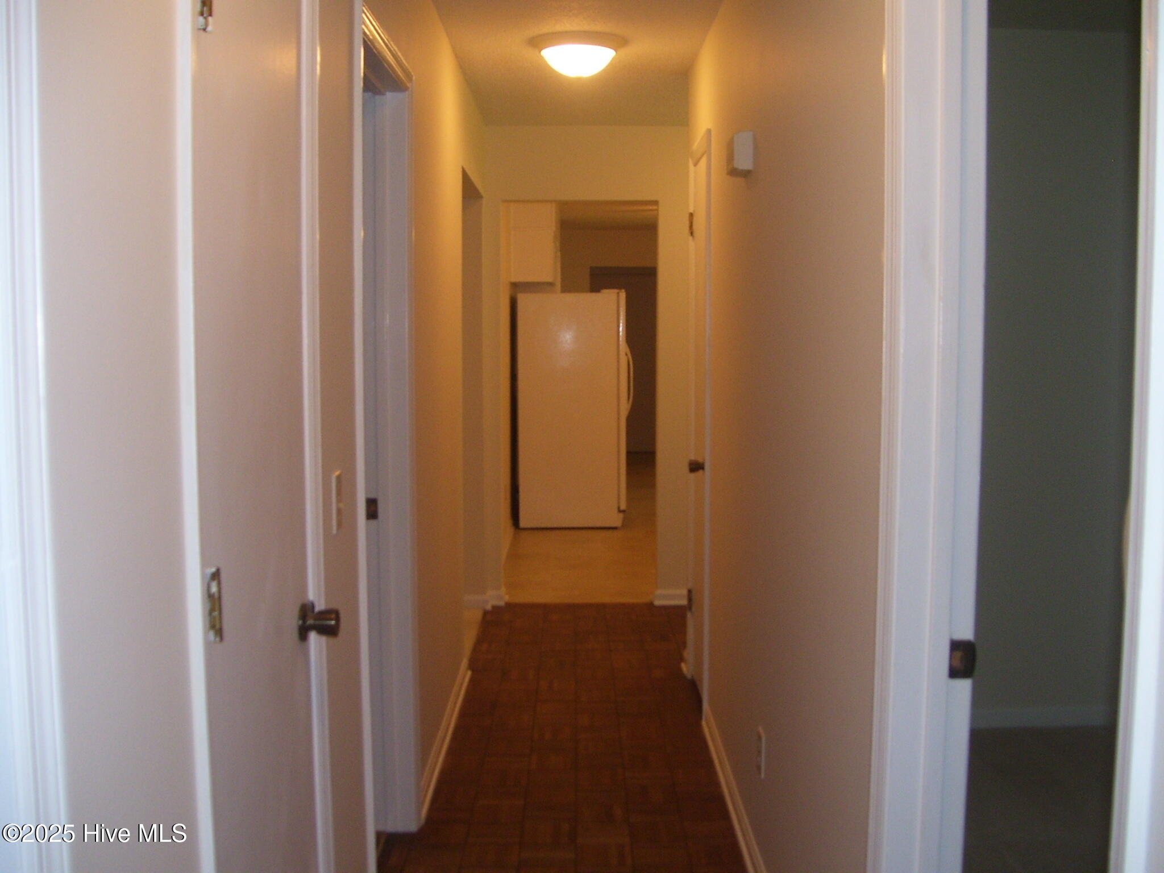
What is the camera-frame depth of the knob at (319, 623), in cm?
206.6
